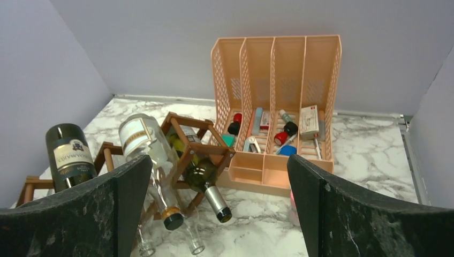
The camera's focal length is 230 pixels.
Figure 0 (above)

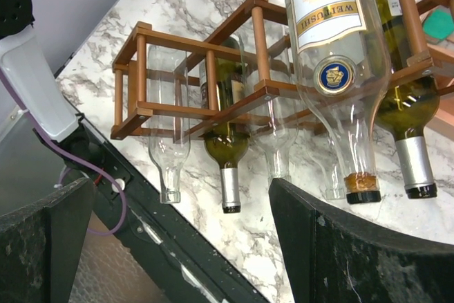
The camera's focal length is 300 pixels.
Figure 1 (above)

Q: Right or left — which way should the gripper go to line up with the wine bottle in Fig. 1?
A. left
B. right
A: B.
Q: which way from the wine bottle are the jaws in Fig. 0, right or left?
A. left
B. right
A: B.
